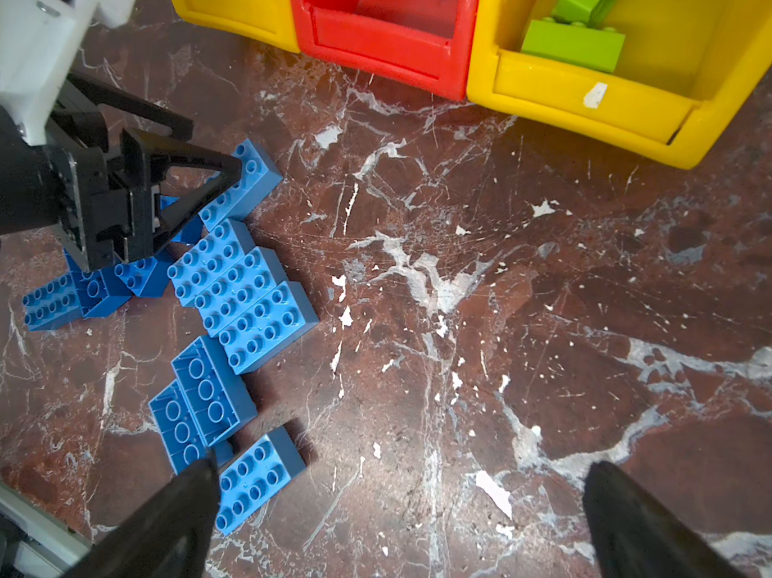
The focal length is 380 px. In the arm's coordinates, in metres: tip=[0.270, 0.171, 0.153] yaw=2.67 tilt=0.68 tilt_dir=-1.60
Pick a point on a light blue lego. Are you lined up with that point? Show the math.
Light blue lego: at (270, 464)
Spot straight below the gripper: (471, 380)
Error right in the picture ~ -0.129 m
Error up in the picture ~ -0.052 m
Picture right, in the arm's axes = (cos(yaw), sin(yaw)) = (cos(2.67), sin(2.67)) = (-0.891, 0.454)
Picture up, in the arm's axes = (-sin(yaw), cos(yaw)) = (-0.454, -0.891)
Move = error right * picture right + error up * picture up = -0.129 * (-0.891, 0.454) + (-0.052) * (-0.454, -0.891) = (0.139, -0.012) m
New position = tip + move = (0.270, 0.171) + (0.139, -0.012) = (0.409, 0.159) m
Distance to move = sqrt(0.139**2 + (-0.012)**2) = 0.140 m
Lined up (within 0.02 m)? 0.140 >= 0.02, so no
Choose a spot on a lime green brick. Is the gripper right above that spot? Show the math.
Lime green brick: at (585, 3)
Spot straight below the gripper: (471, 380)
Error right in the picture ~ 0.069 m
Error up in the picture ~ 0.187 m
Picture right, in the arm's axes = (cos(yaw), sin(yaw)) = (cos(2.67), sin(2.67)) = (-0.891, 0.454)
Picture up, in the arm's axes = (-sin(yaw), cos(yaw)) = (-0.454, -0.891)
Move = error right * picture right + error up * picture up = 0.069 * (-0.891, 0.454) + 0.187 * (-0.454, -0.891) = (-0.146, -0.135) m
New position = tip + move = (0.270, 0.171) + (-0.146, -0.135) = (0.124, 0.036) m
Distance to move = sqrt((-0.146)**2 + (-0.135)**2) = 0.199 m
Lined up (within 0.02 m)? 0.199 >= 0.02, so no
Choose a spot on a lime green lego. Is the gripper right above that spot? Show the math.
Lime green lego: at (581, 45)
Spot straight below the gripper: (471, 380)
Error right in the picture ~ 0.066 m
Error up in the picture ~ 0.166 m
Picture right, in the arm's axes = (cos(yaw), sin(yaw)) = (cos(2.67), sin(2.67)) = (-0.891, 0.454)
Picture up, in the arm's axes = (-sin(yaw), cos(yaw)) = (-0.454, -0.891)
Move = error right * picture right + error up * picture up = 0.066 * (-0.891, 0.454) + 0.166 * (-0.454, -0.891) = (-0.134, -0.118) m
New position = tip + move = (0.270, 0.171) + (-0.134, -0.118) = (0.136, 0.053) m
Distance to move = sqrt((-0.134)**2 + (-0.118)**2) = 0.179 m
Lined up (within 0.02 m)? 0.179 >= 0.02, so no
